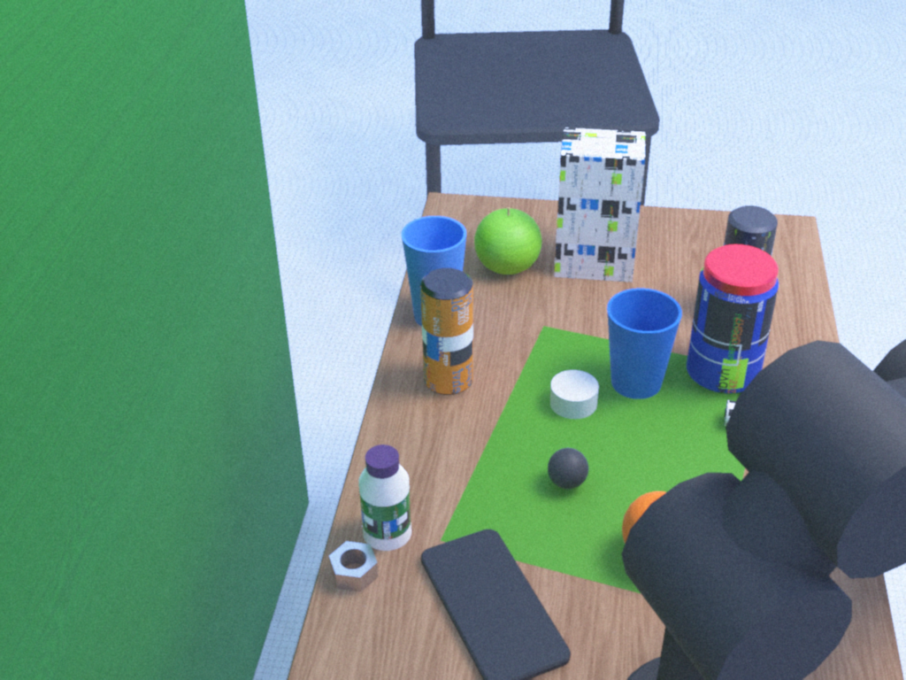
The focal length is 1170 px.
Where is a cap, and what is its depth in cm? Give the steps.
Pixel: (573, 394)
Opposite edges: (550, 394), (597, 394)
Size in the image = 597 - 550 = 47 px
Actual size: about 4.8 cm
Distance = focal length * actual size / size in the image = 1170 * 4.8 / 47 = 119.5 cm
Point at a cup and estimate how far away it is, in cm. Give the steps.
Pixel: (639, 348)
Opposite edges: (644, 289), (644, 397)
Size in the image = 397 - 289 = 108 px
Actual size: about 11.4 cm
Distance = focal length * actual size / size in the image = 1170 * 11.4 / 108 = 123.5 cm
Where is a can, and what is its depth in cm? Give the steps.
Pixel: (447, 330)
Opposite edges: (446, 267), (446, 394)
Size in the image = 394 - 267 = 127 px
Actual size: about 13.9 cm
Distance = focal length * actual size / size in the image = 1170 * 13.9 / 127 = 128.1 cm
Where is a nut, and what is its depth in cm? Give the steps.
Pixel: (354, 557)
Opposite edges: (351, 542), (355, 591)
Size in the image = sqrt((355 - 351)^2 + (591 - 542)^2) = 49 px
Actual size: about 4.4 cm
Distance = focal length * actual size / size in the image = 1170 * 4.4 / 49 = 105.1 cm
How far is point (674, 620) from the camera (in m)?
0.771
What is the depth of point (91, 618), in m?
1.124
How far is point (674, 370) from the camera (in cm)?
127.6
